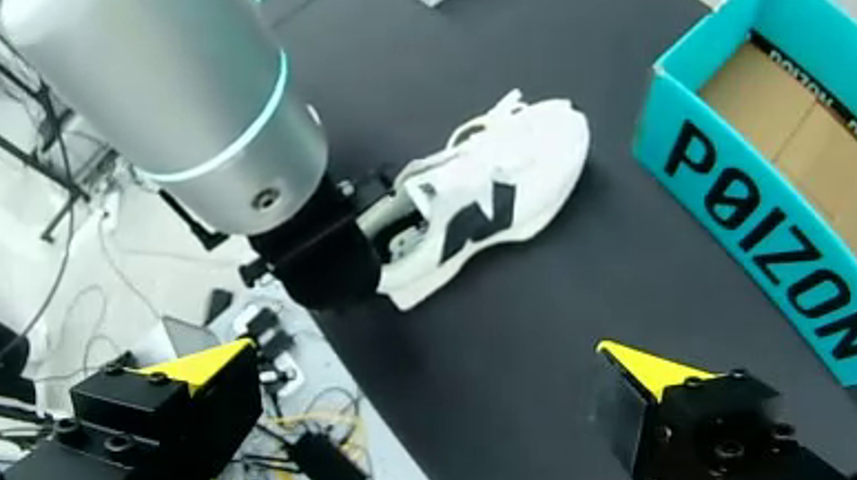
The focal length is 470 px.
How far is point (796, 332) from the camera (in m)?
0.382
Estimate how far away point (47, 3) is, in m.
0.112
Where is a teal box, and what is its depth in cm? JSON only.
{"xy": [816, 38], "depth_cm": 42.6}
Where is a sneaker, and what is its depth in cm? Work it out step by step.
Position in the image: (506, 171)
Endpoints: (445, 149), (507, 241)
Size in the image = √((507 - 445)² + (241 - 149)²) = 111 px
Physical size ≈ 11.3 cm
Depth = focal length × physical size / size in the image = 470 × 11.3 / 111 = 47.8 cm
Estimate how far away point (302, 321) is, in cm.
120.4
